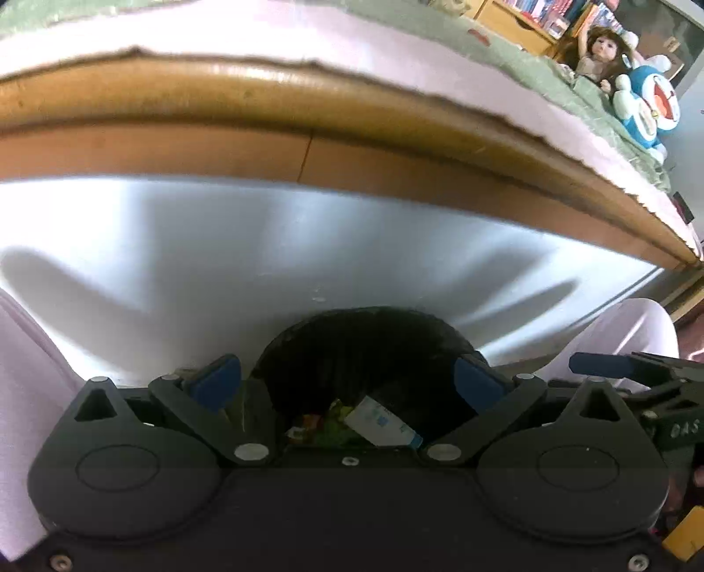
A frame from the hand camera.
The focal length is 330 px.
Prompt: Distance from camera to pixel (x=511, y=31): does it exceed 1200 millimeters?
[A] No
[B] Yes
Response: A

Prompt: depth from camera for pixel (x=532, y=308)
[A] 234 millimeters
[B] 471 millimeters
Response: B

Prompt: In this picture, how far from the camera is pixel (x=520, y=348)?
[A] 699 millimeters
[B] 1108 millimeters
[C] 1755 millimeters
Response: A

Prompt: i need the depth for pixel (x=563, y=292)
[A] 1322 millimeters
[B] 442 millimeters
[C] 764 millimeters
[D] 2285 millimeters
Response: B

Prompt: I want to know how far pixel (x=463, y=182) is from the camera.
[A] 305 millimeters
[B] 167 millimeters
Response: B

Prompt: Can you tell how far pixel (x=197, y=245) is from the camera?
[A] 139 millimeters
[B] 205 millimeters
Response: B

